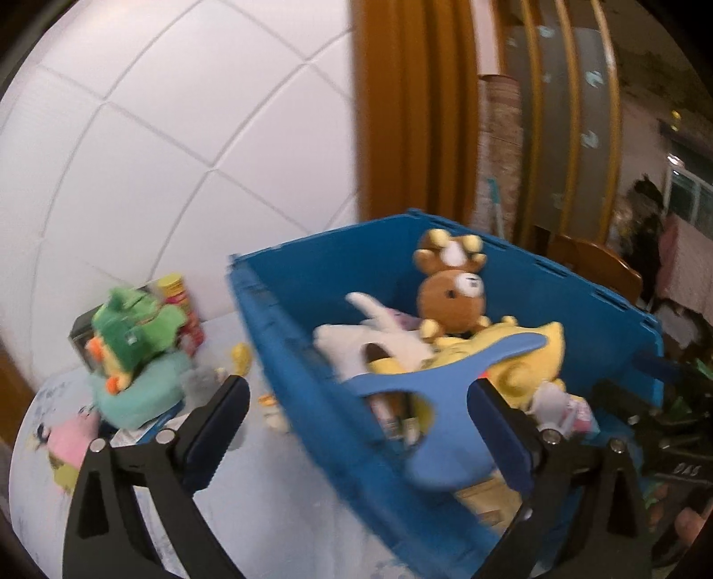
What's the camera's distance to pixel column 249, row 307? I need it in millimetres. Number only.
305
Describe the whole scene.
An open bin full of soft toys and other items sits on a pale table, with more toys and objects piled to its left. Dark gripper parts reach in from the bottom of the view. Behind the table are a pale wall with diagonal lines, a brown panel or curtain, and a cluttered room on the right.
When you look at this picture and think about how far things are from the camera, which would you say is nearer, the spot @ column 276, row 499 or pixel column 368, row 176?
spot @ column 276, row 499
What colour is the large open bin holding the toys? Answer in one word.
Blue
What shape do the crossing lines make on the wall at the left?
Diamond shapes
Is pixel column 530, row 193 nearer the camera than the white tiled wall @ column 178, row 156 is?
no
